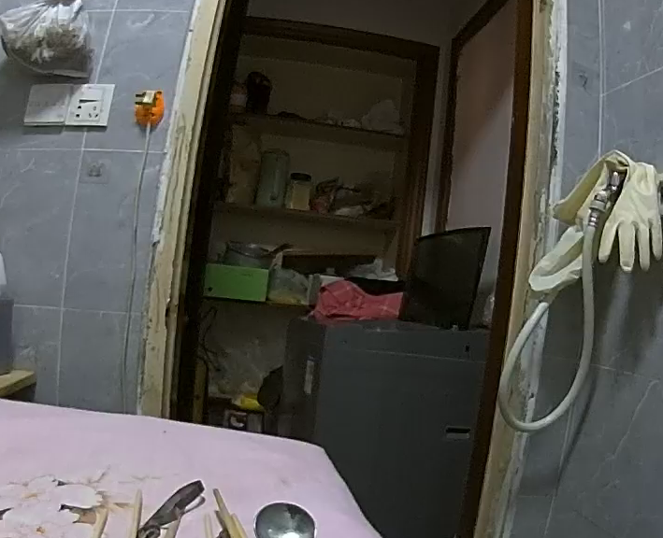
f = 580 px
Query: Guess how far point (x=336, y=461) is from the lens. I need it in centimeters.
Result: I'd estimate 138.5cm.
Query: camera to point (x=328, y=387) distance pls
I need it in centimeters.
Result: Depth: 138.6cm.
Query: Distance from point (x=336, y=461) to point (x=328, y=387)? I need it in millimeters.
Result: Looks like 194mm.
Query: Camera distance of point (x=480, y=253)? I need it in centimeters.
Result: About 152.7cm from the camera.
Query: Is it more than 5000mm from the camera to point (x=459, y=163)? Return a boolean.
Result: false
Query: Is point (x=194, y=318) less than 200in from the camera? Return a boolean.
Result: true
